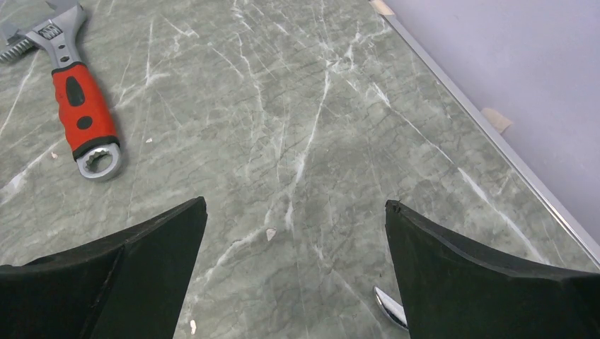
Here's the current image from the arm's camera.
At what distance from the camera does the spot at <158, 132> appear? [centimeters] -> 26.3 centimeters
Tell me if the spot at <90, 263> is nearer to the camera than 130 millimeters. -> Yep
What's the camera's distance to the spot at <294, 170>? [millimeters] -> 243 millimeters
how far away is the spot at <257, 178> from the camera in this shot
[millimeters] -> 240 millimeters
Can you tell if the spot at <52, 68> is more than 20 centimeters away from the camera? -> Yep
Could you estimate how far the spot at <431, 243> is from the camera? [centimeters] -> 9.4 centimeters
